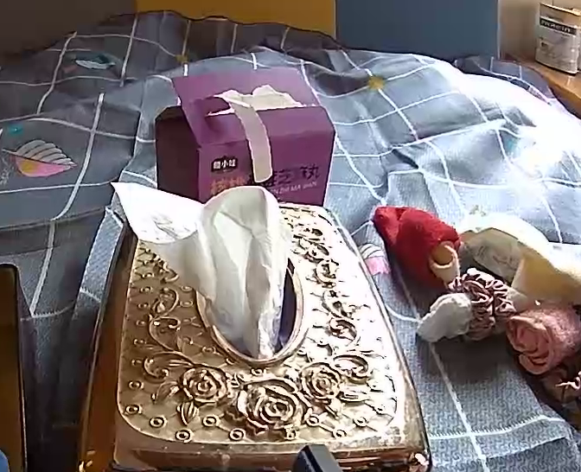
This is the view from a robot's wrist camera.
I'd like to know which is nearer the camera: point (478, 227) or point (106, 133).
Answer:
point (478, 227)
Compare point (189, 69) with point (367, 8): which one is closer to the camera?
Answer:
point (189, 69)
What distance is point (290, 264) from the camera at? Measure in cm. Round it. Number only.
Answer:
23
